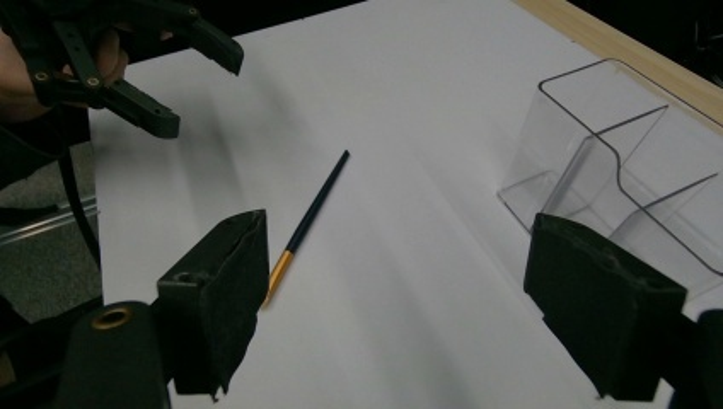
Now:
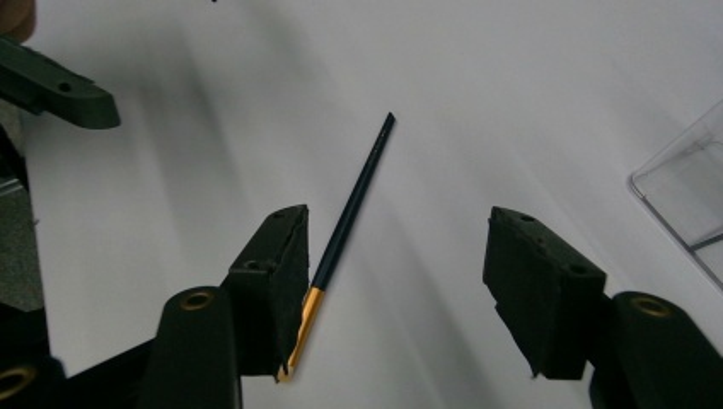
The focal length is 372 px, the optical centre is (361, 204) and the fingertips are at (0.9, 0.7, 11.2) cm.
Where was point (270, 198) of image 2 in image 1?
[261, 201]
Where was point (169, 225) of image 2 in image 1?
[191, 217]
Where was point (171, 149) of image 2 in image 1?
[196, 170]
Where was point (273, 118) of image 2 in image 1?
[268, 153]
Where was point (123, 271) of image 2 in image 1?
[156, 246]
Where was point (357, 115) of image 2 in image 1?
[324, 150]
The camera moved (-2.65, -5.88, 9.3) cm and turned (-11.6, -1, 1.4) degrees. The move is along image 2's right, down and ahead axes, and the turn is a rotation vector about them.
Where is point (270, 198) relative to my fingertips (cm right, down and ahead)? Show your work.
Same point in image 1: (261, 201)
Lens distortion: small
With the camera's turn undone = (261, 201) rotated by (11.6, 1, -1.4) degrees = (265, 127)
Disparity in y = 127 - 198 = -71 px
Pixels from centre = 127 - 204 = -77 px
Depth = (focal length * move down - pixels from centre * move ahead) / disparity = (372 * (-5.88) - (-77) * 9.3) / (-71) = (-2187.36 - (-716.1)) / (-71) = -1471.26 / (-71) = 20.7 cm
Right of the camera = (x - centre x) * depth / focal length = (270 - 361) * 20.7 / 372 = -5.1 cm
Down from the camera = (y - centre y) * depth / focal length = (198 - 204) * 20.7 / 372 = -0.3 cm
From the fingertips = (right, down, depth) - fingertips = (-5.1, -0.3, 20.7) - (0.9, 0.7, 11.2) = (-6.0, -1.0, 9.5) cm
Between the fingers? no
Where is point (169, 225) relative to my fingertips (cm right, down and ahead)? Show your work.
Same point in image 1: (191, 217)
Lens distortion: small
With the camera's turn undone = (191, 217) rotated by (11.6, 1, -1.4) degrees = (196, 145)
Disparity in y = 145 - 225 = -80 px
Pixels from centre = 145 - 204 = -59 px
Depth = (focal length * move down - pixels from centre * move ahead) / disparity = (372 * (-5.88) - (-59) * 9.3) / (-80) = (-2187.36 - (-548.7)) / (-80) = -1638.66 / (-80) = 20.5 cm
Right of the camera = (x - centre x) * depth / focal length = (169 - 361) * 20.5 / 372 = -10.6 cm
Down from the camera = (y - centre y) * depth / focal length = (225 - 204) * 20.5 / 372 = 1.2 cm
From the fingertips = (right, down, depth) - fingertips = (-10.6, 1.2, 20.5) - (0.9, 0.7, 11.2) = (-11.5, 0.5, 9.3) cm
Between the fingers? no
